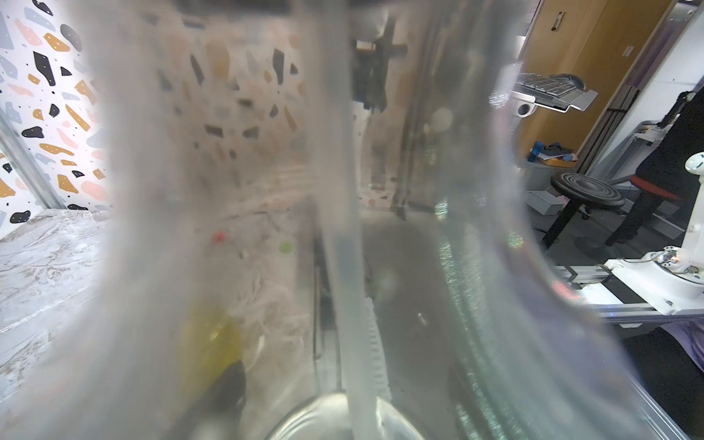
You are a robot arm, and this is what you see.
Please tell me the depth of point 54,93 as seen from the camera. Give it in millimetres. Answer in a sentence.
=> Seen from the camera, point 54,93 lies at a depth of 555 mm.
Depth estimate for point 619,271, please. Give it in millimetres. Answer in a sentence.
=> The distance from the camera to point 619,271 is 644 mm.
What is the distance between the camera and point 67,182, in millimetres? Answer in a sentence.
=> The depth of point 67,182 is 660 mm.
So how far is point 65,108 from point 74,277, in millimetres? Answer in a sentence.
=> The 3D distance between point 65,108 and point 74,277 comes to 375 mm.
i need the depth for point 75,65
Give it in millimetres. Answer in a sentence.
=> From the lens, point 75,65 is about 536 mm away.
